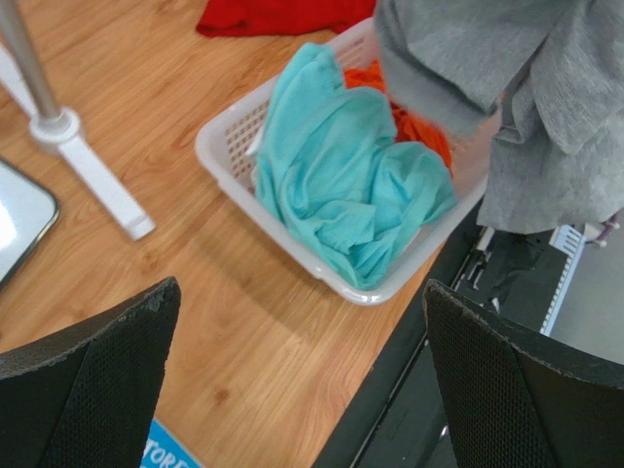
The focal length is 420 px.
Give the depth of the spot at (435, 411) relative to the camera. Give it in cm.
46.8 cm
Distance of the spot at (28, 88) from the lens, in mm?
444 mm
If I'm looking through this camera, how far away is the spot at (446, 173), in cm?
50.1 cm
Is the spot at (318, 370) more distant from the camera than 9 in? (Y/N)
Y
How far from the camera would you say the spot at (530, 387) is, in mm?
80 mm
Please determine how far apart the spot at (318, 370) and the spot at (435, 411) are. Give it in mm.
138 mm
